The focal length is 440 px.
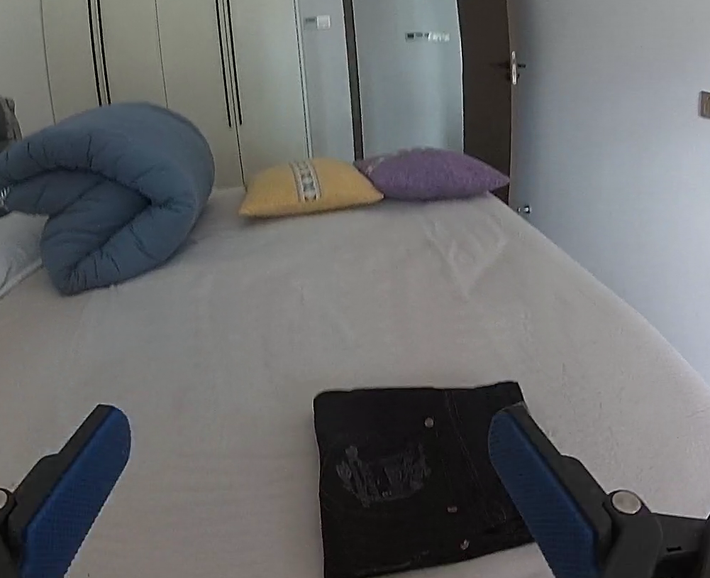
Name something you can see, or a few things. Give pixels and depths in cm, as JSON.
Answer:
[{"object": "purple cushion", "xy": [433, 177], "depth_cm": 126.6}, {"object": "rolled blue duvet", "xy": [110, 198], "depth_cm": 93.8}, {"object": "yellow cushion", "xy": [308, 187], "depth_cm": 123.6}, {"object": "white bed sheet", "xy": [273, 344], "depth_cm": 71.1}, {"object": "black pants", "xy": [415, 486], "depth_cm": 45.2}]

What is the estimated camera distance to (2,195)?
90.4 centimetres

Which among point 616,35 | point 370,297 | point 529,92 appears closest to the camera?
point 370,297

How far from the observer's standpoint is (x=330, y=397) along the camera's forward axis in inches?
23.11

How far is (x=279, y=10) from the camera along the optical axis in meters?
2.041

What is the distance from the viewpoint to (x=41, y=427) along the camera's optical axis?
20.21 inches

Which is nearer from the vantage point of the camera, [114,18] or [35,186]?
[35,186]

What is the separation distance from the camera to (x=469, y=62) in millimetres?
2545

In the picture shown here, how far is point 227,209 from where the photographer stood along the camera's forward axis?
1348 mm

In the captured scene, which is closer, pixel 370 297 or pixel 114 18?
pixel 370 297

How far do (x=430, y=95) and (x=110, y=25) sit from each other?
229.1 centimetres

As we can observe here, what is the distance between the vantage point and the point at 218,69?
83.94 inches

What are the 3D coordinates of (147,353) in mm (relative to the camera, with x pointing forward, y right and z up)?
(682, -352, -114)

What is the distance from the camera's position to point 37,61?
5.790 feet

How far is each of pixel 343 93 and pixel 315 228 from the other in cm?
203.2

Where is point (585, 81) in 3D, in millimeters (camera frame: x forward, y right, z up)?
(1734, 1150, 977)

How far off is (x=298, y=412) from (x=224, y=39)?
222.6 centimetres

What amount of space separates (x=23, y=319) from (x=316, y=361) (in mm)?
695
